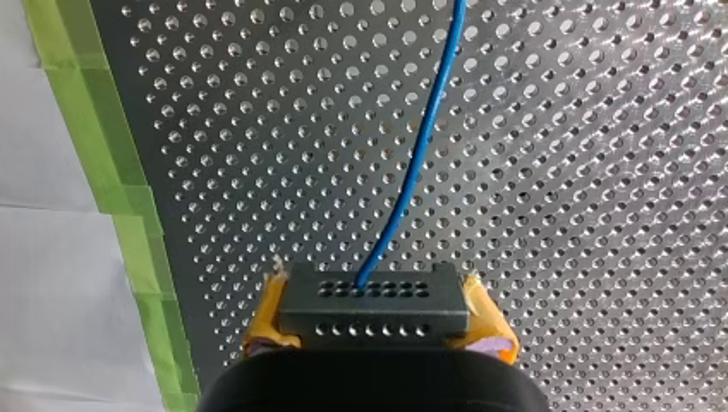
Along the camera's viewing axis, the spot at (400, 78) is thirty-five centimetres out.
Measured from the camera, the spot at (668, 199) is thirty-eight centimetres away.
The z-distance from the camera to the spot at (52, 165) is forty-two centimetres.
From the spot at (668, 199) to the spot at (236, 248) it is thirty-four centimetres.
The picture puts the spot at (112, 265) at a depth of forty-six centimetres.
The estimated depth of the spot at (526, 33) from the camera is thirty-three centimetres.
